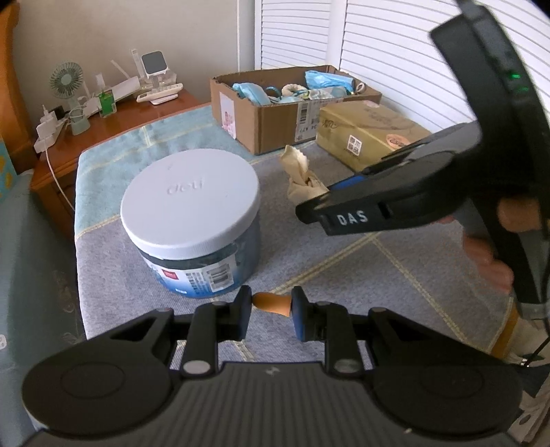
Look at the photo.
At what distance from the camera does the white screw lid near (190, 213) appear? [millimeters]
149 mm
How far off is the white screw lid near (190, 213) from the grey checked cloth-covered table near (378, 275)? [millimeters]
155 mm
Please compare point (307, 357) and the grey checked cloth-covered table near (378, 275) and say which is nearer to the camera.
Point (307, 357)
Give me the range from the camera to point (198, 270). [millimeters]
156 mm
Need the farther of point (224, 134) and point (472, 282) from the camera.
Point (224, 134)
